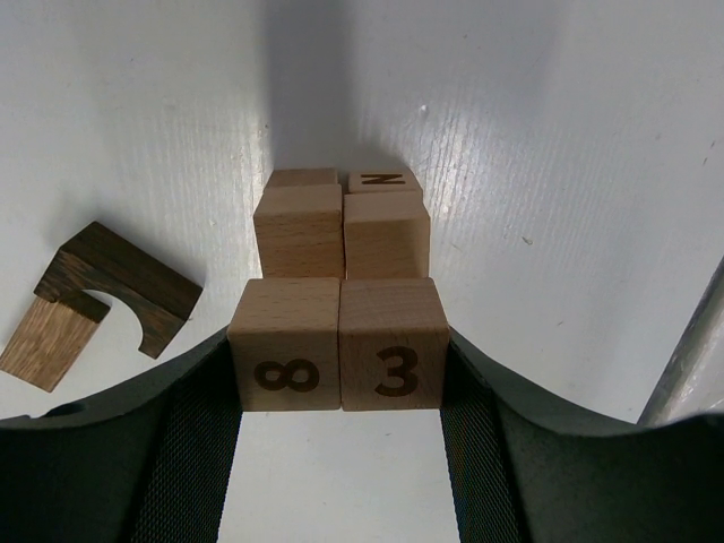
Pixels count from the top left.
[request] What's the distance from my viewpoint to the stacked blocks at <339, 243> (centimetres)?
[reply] Close to 15.2 cm.
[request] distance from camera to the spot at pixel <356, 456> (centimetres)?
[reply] About 29.2 cm from the camera.
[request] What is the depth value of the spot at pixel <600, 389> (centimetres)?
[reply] 27.2 cm or so.
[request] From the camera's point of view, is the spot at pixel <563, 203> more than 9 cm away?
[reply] Yes.
